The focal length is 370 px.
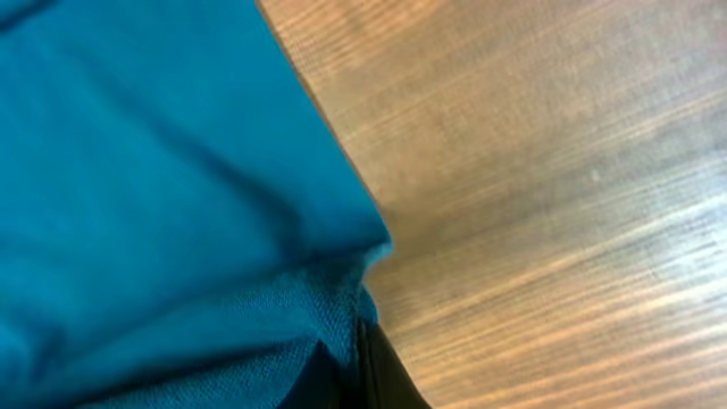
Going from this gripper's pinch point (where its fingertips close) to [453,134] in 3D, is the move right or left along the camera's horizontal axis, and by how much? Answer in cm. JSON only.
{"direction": "right", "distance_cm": 4.1}

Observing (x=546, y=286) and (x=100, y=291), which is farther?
(x=100, y=291)

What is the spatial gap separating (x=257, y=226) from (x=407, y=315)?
8.8 cm

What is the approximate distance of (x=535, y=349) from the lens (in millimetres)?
169

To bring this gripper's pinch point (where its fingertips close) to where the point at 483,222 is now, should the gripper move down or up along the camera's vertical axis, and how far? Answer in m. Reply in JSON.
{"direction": "up", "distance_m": 0.026}

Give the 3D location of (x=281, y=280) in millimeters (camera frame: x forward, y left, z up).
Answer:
(189, 40, -39)

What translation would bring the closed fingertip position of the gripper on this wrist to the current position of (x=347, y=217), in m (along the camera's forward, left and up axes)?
(0.082, 0.006, 0.028)

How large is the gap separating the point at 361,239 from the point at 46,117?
191mm

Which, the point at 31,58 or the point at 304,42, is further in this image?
the point at 31,58

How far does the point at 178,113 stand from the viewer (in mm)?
185

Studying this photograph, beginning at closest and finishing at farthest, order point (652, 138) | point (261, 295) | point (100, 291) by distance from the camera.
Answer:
point (652, 138)
point (261, 295)
point (100, 291)

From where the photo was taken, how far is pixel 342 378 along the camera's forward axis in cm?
6.8

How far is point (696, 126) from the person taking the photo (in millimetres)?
139

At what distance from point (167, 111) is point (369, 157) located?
0.349 feet

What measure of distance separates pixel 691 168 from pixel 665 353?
79 millimetres

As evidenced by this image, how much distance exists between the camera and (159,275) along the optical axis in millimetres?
210

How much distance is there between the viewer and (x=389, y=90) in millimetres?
163

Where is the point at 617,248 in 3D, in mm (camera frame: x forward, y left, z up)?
(153, -108, -19)

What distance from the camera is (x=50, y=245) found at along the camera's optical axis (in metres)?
0.221

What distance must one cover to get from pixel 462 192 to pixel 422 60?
0.197 ft

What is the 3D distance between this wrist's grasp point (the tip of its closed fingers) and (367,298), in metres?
0.089

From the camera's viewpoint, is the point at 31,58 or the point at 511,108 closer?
the point at 511,108

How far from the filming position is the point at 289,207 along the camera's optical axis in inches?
7.20

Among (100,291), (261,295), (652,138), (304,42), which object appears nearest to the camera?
(652,138)

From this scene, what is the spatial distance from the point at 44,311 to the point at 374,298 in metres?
0.216

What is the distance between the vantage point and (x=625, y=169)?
147 mm

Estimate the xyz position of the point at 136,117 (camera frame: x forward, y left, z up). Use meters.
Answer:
(0.192, 0.117, 0.045)
